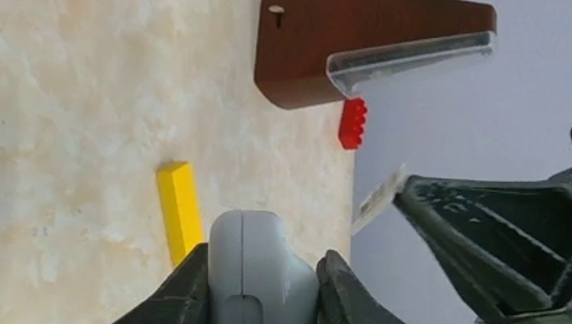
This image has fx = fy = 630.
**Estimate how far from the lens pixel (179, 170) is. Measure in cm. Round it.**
It's roughly 43 cm from the lens.

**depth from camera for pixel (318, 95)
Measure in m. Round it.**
Its depth is about 0.59 m.

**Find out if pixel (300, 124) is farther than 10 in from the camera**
yes

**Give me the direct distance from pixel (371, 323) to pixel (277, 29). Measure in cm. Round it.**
About 49 cm apart.

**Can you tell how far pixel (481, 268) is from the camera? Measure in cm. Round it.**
Pixel (481, 268) sits about 28 cm away.

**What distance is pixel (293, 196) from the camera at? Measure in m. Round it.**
It's roughly 0.65 m from the lens.

